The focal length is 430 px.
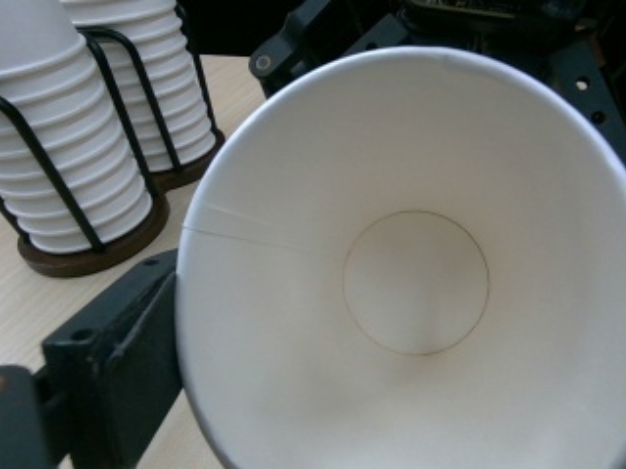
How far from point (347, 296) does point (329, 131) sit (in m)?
0.050

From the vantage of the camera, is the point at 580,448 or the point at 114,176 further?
the point at 114,176

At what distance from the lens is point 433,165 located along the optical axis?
0.089 meters

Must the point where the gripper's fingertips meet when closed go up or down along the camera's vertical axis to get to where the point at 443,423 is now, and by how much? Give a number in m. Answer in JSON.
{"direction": "down", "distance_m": 0.032}

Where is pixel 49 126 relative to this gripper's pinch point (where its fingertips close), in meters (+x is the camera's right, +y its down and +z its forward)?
(-0.157, -0.065, 0.123)

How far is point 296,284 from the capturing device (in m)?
0.098

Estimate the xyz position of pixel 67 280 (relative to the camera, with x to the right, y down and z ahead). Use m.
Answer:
(-0.156, 0.029, 0.283)

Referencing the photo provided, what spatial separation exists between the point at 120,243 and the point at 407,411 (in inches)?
9.67

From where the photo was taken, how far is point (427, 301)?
0.110m

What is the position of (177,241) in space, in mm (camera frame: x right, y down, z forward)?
(-93, 5, 302)

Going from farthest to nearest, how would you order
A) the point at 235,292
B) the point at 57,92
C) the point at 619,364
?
the point at 57,92 > the point at 235,292 > the point at 619,364

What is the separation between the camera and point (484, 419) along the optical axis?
82 mm

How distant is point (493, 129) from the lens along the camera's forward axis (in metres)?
0.074

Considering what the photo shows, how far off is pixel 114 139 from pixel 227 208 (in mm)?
221

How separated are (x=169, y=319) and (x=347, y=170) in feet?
0.150

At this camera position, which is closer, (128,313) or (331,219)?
(128,313)

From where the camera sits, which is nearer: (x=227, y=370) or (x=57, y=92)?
(x=227, y=370)

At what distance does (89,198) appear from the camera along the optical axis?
0.264 metres

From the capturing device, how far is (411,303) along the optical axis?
11.1cm

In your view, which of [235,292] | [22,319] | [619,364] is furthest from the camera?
[22,319]

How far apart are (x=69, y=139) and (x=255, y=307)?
0.680ft

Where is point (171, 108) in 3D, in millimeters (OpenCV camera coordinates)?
(-102, -92, 317)

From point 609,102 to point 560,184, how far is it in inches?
2.13

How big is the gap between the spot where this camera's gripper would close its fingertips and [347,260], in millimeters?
10

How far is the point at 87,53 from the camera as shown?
0.250m

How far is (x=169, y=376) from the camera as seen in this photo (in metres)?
0.078

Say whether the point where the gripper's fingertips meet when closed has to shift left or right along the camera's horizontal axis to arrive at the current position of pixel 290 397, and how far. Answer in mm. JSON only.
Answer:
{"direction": "left", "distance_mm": 24}
